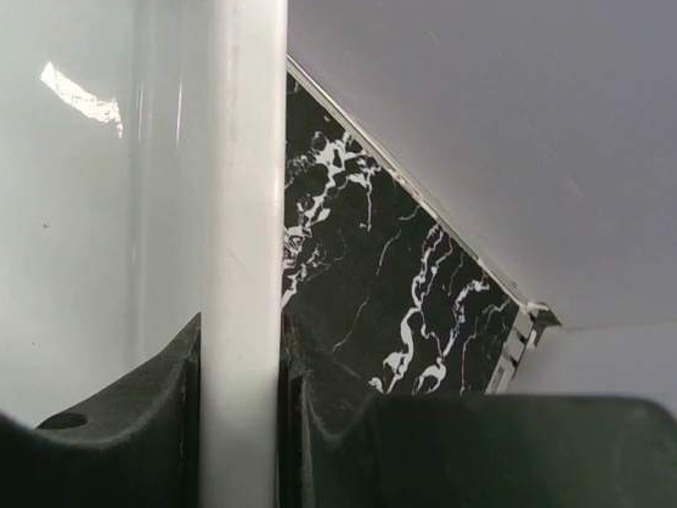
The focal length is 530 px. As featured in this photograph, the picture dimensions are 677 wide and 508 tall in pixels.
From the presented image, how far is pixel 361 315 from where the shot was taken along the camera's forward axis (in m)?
0.45

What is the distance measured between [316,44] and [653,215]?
11.52 inches

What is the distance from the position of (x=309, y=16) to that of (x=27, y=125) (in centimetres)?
24.9

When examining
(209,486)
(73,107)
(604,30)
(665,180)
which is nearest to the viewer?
(209,486)

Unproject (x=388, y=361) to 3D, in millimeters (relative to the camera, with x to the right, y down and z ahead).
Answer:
(40, 91, 451)

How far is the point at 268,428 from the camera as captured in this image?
0.329 ft

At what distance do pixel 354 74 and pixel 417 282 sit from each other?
18.9 centimetres

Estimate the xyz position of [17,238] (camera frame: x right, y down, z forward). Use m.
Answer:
(-0.174, -0.008, 0.266)

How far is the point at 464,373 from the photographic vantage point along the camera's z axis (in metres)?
0.50

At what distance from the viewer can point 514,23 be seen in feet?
1.18

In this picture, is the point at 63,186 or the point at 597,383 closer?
the point at 63,186

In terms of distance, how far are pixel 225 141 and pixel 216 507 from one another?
7.1cm

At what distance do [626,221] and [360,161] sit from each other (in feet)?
0.70

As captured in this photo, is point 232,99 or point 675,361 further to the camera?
point 675,361

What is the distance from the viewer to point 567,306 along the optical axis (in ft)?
1.79

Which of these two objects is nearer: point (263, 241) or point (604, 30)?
point (263, 241)

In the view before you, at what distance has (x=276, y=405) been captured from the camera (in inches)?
4.00

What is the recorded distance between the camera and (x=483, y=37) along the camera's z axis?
375mm

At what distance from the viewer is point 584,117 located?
38.7 cm

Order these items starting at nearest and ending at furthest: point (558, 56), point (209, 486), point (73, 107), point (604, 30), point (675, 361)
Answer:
point (209, 486)
point (73, 107)
point (604, 30)
point (558, 56)
point (675, 361)

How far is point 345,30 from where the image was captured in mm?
422

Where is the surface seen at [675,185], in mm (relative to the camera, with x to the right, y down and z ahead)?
(231, -47, 393)

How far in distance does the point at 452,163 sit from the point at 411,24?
0.13 metres
